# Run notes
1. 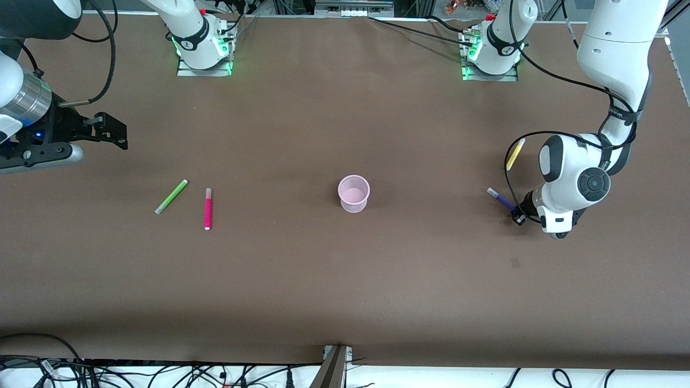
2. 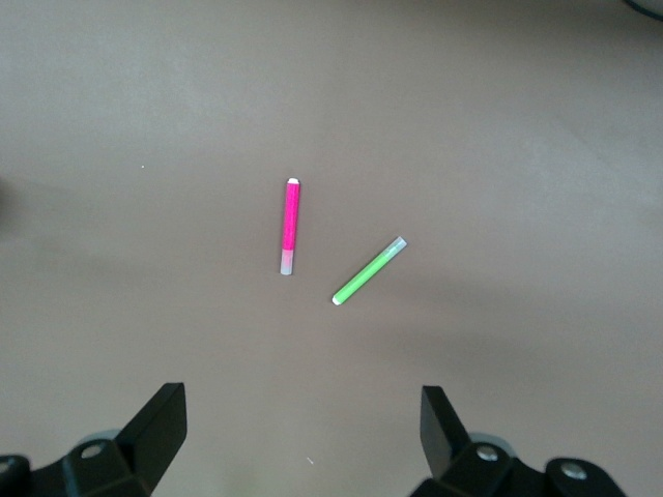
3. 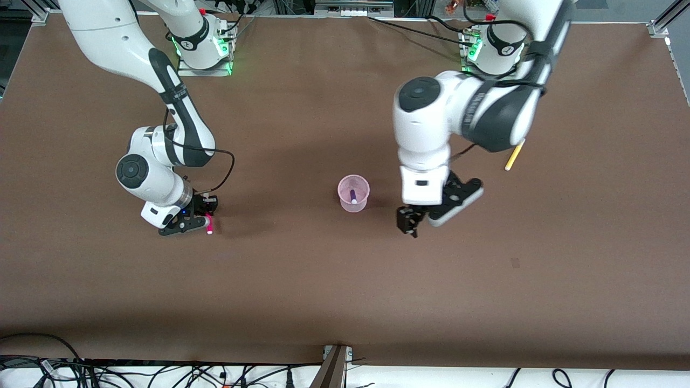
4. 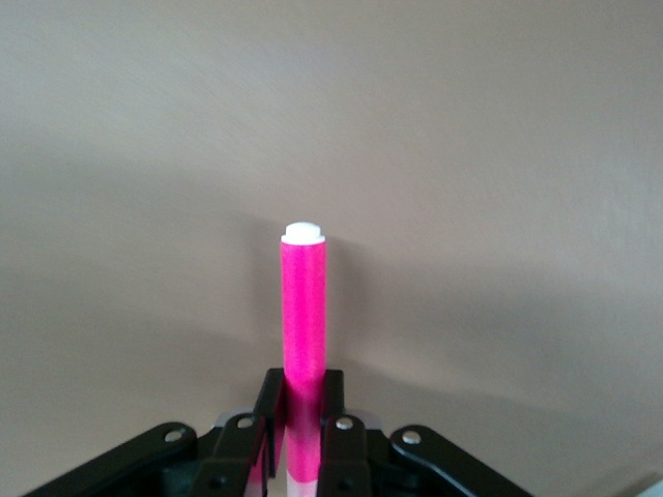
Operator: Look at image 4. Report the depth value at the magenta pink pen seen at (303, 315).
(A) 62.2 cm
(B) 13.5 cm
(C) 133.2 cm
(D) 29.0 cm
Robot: B
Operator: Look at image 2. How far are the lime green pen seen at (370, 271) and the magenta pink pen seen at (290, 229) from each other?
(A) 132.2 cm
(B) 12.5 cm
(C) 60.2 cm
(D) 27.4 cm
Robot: B
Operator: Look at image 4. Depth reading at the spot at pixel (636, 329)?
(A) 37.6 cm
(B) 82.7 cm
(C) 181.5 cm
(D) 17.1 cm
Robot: D
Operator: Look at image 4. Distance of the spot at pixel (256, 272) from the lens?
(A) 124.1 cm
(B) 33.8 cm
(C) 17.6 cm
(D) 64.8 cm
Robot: C
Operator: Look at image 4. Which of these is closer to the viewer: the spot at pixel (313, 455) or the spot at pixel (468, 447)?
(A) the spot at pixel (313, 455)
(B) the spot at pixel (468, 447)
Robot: A
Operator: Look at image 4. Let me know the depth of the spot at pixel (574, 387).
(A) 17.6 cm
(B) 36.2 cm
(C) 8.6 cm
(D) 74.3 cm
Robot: A
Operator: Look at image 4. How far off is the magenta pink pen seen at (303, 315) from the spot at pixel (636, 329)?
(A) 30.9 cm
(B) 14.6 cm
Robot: B
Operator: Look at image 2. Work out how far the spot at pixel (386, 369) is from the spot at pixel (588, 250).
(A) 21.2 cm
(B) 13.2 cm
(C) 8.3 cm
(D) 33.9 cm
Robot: D
